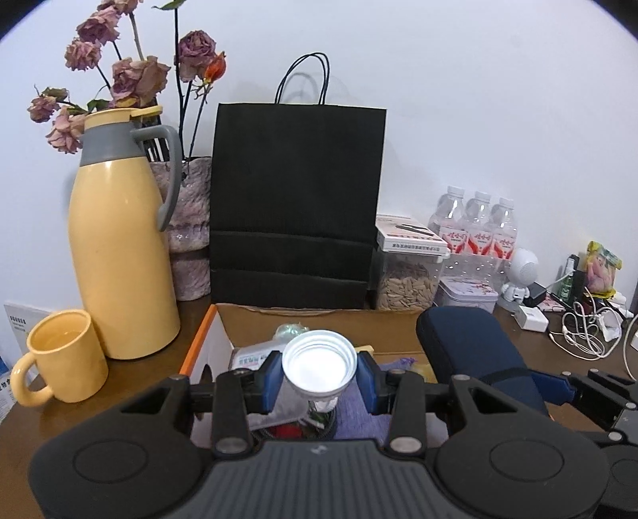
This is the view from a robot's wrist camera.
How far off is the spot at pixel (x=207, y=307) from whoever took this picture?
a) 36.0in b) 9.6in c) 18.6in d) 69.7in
c
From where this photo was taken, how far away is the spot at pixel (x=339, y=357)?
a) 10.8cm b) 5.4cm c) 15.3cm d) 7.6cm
c
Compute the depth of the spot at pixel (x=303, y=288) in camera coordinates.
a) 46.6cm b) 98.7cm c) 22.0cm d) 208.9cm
a
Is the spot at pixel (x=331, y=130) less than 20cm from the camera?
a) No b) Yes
a
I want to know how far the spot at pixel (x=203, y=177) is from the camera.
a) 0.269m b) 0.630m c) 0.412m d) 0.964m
c
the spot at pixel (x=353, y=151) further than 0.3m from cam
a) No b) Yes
b
